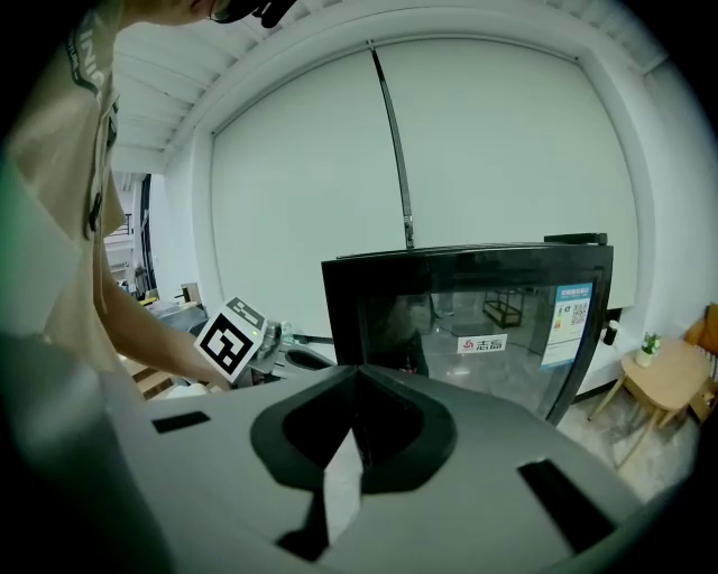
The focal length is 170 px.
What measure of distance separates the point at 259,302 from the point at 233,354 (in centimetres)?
128.9

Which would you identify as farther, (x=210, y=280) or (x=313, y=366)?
(x=210, y=280)

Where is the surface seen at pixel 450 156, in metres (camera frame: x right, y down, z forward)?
(0.459, -0.640, 0.690)

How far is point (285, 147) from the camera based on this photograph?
918 mm

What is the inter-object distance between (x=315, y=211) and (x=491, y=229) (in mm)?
970

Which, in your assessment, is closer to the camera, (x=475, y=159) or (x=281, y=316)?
(x=475, y=159)

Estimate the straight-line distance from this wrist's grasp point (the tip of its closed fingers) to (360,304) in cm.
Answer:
7.6

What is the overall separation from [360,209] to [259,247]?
804 millimetres

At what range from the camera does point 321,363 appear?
0.813 ft

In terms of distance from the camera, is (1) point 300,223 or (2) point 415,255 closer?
(2) point 415,255

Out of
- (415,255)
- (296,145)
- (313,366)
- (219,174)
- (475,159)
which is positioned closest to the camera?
(415,255)

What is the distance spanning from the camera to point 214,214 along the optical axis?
125.0 cm

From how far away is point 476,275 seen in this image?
0.476ft

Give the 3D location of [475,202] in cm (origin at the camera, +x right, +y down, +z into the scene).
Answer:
(57.2, -39.5, 70.7)

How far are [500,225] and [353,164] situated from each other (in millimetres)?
840

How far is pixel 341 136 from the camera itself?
80.7cm

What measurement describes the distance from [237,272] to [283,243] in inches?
24.03

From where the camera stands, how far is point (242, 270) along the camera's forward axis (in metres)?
1.242

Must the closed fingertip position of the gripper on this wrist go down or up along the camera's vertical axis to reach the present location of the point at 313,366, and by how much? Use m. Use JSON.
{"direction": "down", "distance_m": 0.083}

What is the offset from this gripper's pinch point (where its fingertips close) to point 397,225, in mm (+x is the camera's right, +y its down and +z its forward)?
(197, -338, 729)

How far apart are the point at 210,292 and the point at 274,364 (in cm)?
169.2

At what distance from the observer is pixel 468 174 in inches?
26.91

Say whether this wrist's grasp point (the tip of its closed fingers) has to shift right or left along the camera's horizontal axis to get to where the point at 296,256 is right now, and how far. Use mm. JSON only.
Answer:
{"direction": "left", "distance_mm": 406}

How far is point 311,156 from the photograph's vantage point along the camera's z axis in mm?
884

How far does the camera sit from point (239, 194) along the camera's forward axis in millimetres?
1111

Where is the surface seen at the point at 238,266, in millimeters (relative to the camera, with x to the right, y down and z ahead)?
(-1036, -126, 1251)

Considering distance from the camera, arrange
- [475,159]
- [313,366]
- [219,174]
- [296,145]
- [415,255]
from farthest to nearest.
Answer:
[219,174]
[296,145]
[475,159]
[313,366]
[415,255]
